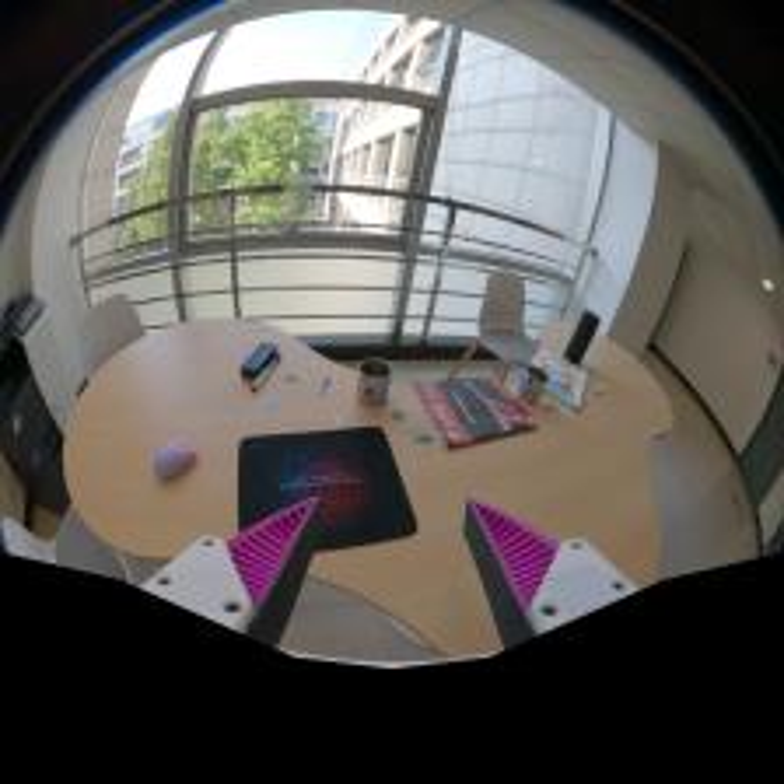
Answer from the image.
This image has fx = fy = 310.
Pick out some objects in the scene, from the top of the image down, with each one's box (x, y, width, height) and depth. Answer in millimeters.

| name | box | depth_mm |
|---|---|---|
| white chair | [448, 270, 91, 112] | 1702 |
| black cylindrical speaker | [564, 308, 38, 56] | 928 |
| dark blue case | [242, 343, 34, 35] | 721 |
| metal mug | [357, 357, 35, 49] | 687 |
| metal mug | [518, 364, 32, 38] | 744 |
| red black magazine | [413, 378, 126, 70] | 714 |
| black mouse pad | [238, 427, 178, 123] | 531 |
| pink purple computer mouse | [154, 441, 42, 39] | 440 |

